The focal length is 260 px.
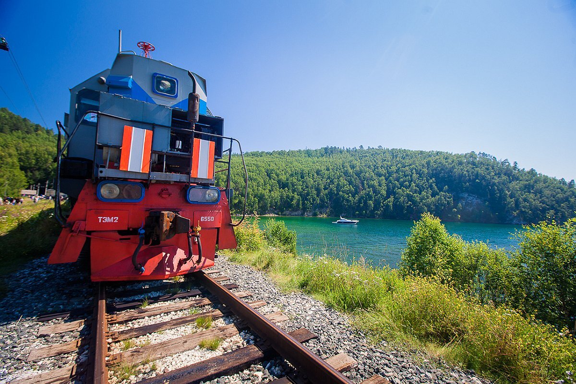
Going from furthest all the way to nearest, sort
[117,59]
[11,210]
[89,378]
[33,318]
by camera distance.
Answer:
[11,210] > [117,59] > [33,318] > [89,378]

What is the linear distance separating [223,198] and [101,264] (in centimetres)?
221

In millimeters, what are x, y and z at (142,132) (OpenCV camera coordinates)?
(-2314, -945, 4098)

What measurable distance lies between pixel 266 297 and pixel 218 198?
2013mm

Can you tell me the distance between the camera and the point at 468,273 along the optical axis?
469 inches

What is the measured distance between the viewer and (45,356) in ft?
8.30

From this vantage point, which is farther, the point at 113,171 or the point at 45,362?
the point at 113,171

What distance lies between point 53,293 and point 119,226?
1704 mm

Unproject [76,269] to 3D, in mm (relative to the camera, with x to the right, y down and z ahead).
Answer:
(-4729, 1730, 5738)

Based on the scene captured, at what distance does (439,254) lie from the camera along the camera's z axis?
12234mm

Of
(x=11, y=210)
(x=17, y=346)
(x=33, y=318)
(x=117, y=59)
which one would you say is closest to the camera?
(x=17, y=346)

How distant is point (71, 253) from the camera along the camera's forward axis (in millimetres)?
3725

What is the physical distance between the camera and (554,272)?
28.7ft

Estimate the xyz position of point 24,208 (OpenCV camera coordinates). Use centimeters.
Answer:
(-1348, 85, 1316)

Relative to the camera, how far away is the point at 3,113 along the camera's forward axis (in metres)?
64.1

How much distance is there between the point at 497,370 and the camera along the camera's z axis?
9.51 feet

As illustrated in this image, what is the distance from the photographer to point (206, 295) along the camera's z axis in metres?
4.26

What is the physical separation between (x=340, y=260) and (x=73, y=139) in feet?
23.3

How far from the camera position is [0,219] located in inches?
334

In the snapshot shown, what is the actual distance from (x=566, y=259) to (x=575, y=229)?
1.11 meters

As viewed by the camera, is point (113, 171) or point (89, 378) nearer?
point (89, 378)

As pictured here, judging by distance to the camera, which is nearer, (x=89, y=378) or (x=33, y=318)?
(x=89, y=378)

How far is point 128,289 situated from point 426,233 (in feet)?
43.1
